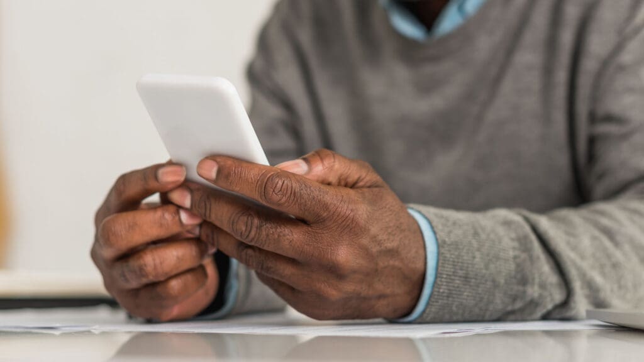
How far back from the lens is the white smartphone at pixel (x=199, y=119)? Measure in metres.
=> 0.590 metres
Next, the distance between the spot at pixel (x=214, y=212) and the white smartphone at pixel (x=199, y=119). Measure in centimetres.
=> 6.2 centimetres
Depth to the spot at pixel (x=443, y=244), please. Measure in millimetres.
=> 640 millimetres
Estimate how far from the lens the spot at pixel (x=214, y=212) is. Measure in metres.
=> 0.621 metres
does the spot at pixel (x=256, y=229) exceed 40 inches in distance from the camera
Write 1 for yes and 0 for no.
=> 0
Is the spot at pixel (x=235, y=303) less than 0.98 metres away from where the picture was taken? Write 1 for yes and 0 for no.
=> 1
